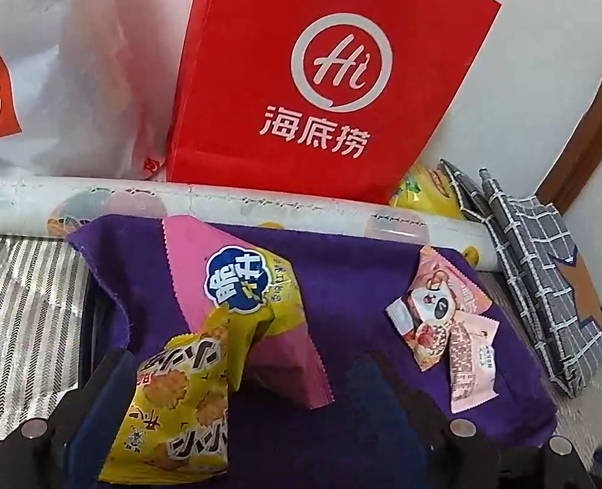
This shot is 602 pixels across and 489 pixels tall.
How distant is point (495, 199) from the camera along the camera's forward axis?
410 millimetres

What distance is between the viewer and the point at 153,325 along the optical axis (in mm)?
204

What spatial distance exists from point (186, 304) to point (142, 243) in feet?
0.219

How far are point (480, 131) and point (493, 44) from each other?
14.1 cm

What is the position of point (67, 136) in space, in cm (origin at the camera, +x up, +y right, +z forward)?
(7.7, -15.7, 21.0)

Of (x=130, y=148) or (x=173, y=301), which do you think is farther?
(x=130, y=148)

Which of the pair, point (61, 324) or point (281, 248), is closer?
point (61, 324)

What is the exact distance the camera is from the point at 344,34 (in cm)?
24.8

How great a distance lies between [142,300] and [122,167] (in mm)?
126

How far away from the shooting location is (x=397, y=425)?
8.3cm

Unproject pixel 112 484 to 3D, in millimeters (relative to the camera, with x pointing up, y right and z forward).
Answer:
(-97, -72, 111)

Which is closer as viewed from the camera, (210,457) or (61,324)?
(210,457)

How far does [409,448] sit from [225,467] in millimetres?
102

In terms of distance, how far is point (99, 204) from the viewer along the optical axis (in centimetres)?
21.4

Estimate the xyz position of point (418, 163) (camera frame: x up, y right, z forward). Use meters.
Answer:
(0.108, 0.159, 0.473)

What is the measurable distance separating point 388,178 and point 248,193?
15.0cm

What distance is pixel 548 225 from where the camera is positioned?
20.18 inches

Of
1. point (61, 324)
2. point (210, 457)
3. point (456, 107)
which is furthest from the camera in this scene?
point (456, 107)

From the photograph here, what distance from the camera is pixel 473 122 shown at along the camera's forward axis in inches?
19.02

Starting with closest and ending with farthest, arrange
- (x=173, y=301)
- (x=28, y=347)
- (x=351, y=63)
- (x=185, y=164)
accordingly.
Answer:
(x=28, y=347), (x=173, y=301), (x=351, y=63), (x=185, y=164)

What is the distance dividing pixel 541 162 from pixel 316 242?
22.12 inches

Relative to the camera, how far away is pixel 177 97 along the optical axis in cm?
29.8

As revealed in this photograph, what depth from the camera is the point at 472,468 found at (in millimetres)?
60
